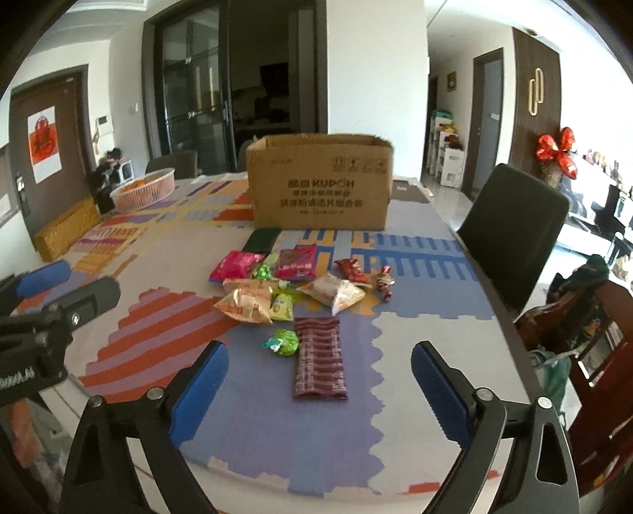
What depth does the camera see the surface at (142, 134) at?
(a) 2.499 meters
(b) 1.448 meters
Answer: (b) 1.448 meters
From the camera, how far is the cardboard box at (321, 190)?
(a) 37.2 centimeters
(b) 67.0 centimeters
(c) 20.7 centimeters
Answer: (a) 37.2 centimeters
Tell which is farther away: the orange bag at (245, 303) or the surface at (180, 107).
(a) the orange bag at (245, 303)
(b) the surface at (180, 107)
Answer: (b) the surface at (180, 107)
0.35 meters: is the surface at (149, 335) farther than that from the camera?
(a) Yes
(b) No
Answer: (b) No
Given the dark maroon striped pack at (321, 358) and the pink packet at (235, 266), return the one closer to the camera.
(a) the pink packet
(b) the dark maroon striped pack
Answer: (b) the dark maroon striped pack
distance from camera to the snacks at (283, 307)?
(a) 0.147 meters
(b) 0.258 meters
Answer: (b) 0.258 meters
